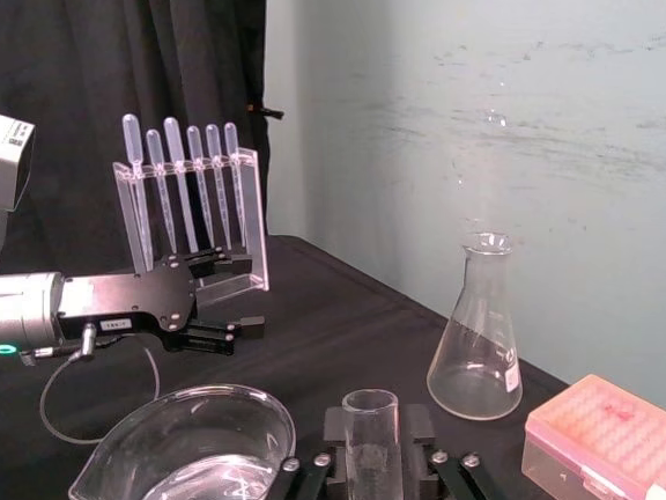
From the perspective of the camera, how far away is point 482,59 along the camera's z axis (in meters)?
0.736

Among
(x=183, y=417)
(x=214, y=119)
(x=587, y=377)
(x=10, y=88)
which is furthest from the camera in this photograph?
(x=10, y=88)

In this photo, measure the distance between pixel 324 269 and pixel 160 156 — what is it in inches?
11.34

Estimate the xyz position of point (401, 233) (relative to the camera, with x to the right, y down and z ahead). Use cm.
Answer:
(15.4, -3.7, 101.7)

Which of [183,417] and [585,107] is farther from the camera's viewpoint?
[585,107]

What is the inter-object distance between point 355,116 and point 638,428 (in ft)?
2.917

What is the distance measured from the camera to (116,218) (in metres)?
1.138

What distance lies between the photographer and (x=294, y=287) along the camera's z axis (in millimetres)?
654

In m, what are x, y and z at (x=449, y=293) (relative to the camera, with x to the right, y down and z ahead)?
(0.240, 0.090, 0.929)

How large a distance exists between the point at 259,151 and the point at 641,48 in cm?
87.8

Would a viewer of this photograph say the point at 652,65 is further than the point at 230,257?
Yes

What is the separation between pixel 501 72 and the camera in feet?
2.337

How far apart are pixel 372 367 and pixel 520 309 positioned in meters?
0.431

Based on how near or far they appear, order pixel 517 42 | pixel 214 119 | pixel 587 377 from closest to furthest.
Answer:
pixel 587 377, pixel 517 42, pixel 214 119

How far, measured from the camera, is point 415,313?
56.3cm

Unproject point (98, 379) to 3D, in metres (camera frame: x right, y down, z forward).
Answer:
(-0.243, 0.135, 0.477)

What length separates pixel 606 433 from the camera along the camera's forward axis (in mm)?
297

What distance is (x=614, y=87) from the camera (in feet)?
1.891

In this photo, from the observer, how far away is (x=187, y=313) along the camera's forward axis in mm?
356

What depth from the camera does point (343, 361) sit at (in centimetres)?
48.0

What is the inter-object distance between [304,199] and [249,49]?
1.428ft

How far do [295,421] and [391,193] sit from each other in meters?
0.691
